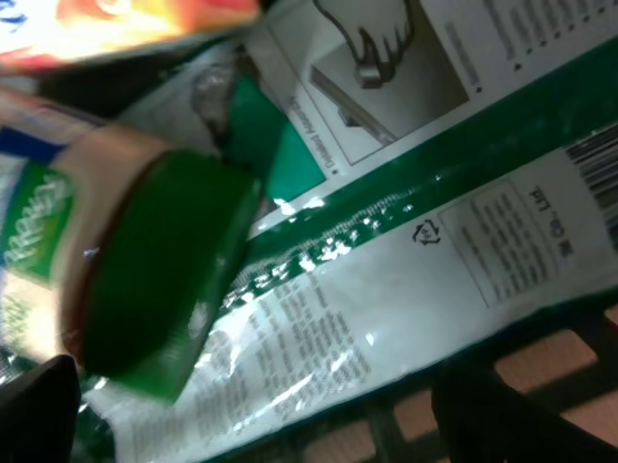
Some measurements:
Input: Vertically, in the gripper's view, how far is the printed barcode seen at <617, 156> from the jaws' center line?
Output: I'd say 0.040 meters up.
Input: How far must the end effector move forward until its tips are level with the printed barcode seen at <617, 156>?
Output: Approximately 0.042 meters.
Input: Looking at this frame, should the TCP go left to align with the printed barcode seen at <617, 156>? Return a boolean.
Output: false
